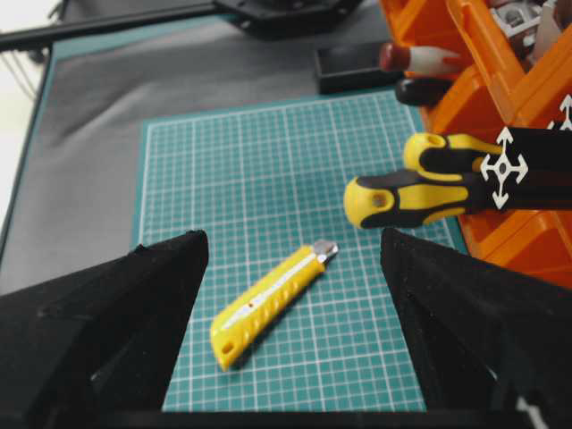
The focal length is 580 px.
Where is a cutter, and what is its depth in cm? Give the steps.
Position in the image: (273, 299)
Opposite edges: (255, 283), (284, 311)
Size in the image = √((284 − 255)² + (311 − 283)²) = 40 px
Real size ≈ 3.3 cm
Distance from the camera = focal length × real size / size in the image = 580 × 3.3 / 40 = 47.9 cm
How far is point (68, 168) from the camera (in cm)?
59.4
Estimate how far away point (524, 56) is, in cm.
27.3
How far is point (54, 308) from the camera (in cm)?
8.3
